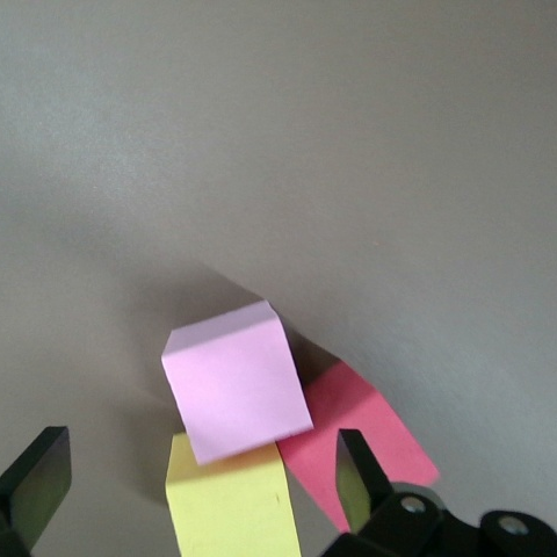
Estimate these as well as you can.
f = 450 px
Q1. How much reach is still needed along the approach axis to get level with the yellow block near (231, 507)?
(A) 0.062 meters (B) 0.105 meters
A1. A

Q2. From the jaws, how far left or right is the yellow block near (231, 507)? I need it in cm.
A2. Right by 1.0 centimeters.

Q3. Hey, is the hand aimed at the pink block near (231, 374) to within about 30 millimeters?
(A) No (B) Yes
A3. B

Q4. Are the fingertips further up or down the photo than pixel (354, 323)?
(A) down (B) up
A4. A

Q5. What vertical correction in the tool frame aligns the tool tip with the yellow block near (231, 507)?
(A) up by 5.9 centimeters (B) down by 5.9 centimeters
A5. B

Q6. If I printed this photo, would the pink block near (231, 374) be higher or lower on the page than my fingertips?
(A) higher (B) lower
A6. A

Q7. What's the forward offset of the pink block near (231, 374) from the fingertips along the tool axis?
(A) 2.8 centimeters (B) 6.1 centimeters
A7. B

